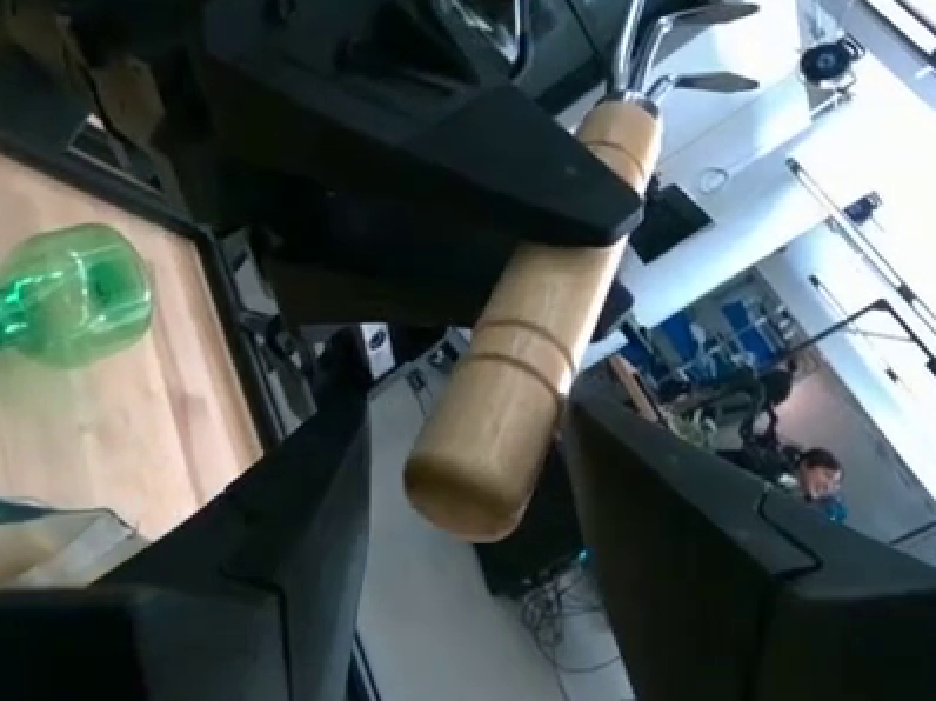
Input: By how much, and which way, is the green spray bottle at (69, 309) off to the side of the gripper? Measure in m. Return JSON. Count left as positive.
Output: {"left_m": 0.221}
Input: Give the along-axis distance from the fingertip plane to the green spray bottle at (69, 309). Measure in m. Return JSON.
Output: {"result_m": 0.338}
